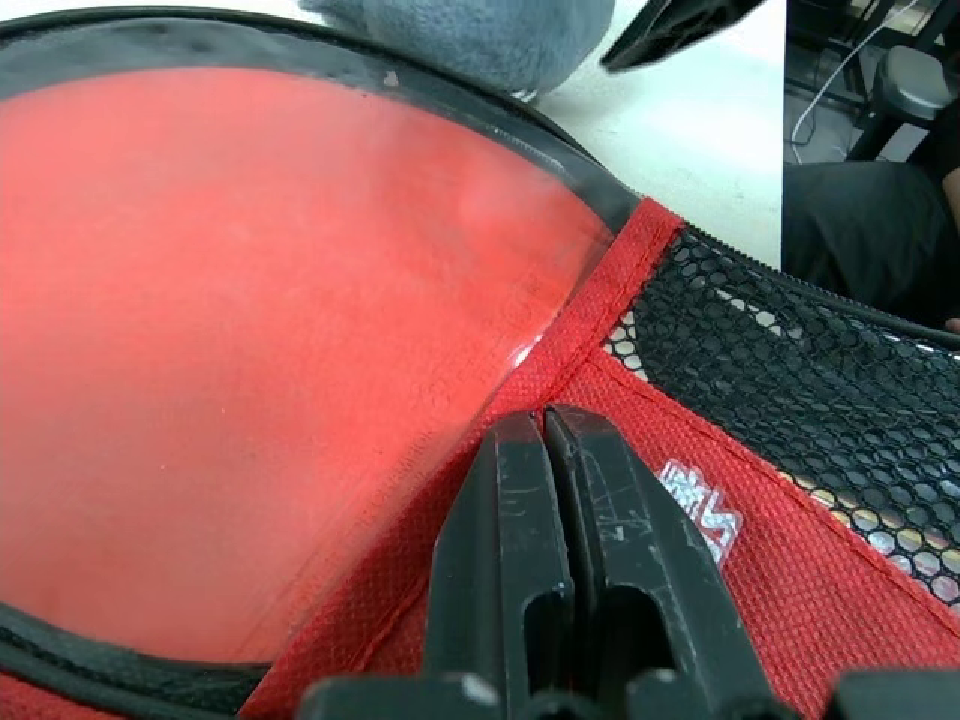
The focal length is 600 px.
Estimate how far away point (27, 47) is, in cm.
13.9
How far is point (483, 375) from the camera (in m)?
0.115
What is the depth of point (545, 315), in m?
0.125
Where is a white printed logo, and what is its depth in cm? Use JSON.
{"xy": [717, 524], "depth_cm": 10.0}
